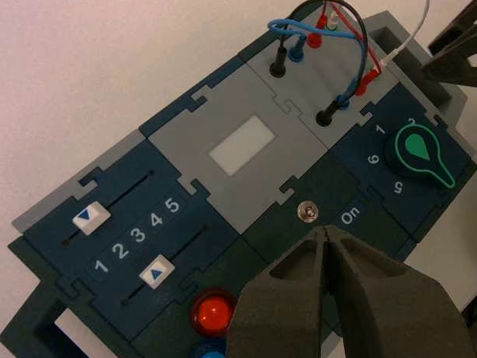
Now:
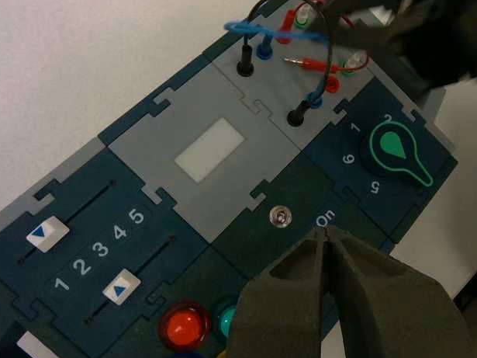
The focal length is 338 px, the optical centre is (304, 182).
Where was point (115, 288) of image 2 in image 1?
[152, 272]
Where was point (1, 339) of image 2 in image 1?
[44, 316]
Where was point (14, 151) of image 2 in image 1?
[53, 142]
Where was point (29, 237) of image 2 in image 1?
[75, 219]
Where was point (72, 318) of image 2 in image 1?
[110, 299]
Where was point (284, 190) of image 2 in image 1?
[311, 187]
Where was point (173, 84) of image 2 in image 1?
[210, 82]
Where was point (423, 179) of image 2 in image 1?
[446, 181]
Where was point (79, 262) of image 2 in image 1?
[118, 246]
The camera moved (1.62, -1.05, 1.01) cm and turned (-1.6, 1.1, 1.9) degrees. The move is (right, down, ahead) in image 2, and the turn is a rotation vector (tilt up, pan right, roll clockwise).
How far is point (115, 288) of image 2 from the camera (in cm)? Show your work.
In image 1: (152, 272)
Lens distortion: small
Corrected for the turn = (152, 272) rotated by (1.6, -1.1, -1.9) degrees = (148, 268)
Shift in x = 148 - 115 = 33 px
Pixels from centre = 148 - 304 = -156 px
Depth = (focal length × move right - pixels from centre × move ahead) / shift = (338 × 1.62 - (-156) × 1.01) / 33 = (547.56 - (-157.56)) / 33 = 705.12 / 33 = 21.4 cm
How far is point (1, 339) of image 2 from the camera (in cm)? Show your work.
In image 1: (44, 316)
Lens distortion: small
Corrected for the turn = (44, 316) rotated by (1.6, -1.1, -1.9) degrees = (41, 316)
Shift in x = 41 - 1 = 40 px
Pixels from centre = 41 - 304 = -263 px
Depth = (focal length × move right - pixels from centre × move ahead) / shift = (338 × 1.62 - (-263) × 1.01) / 40 = (547.56 - (-265.63)) / 40 = 813.19 / 40 = 20.3 cm
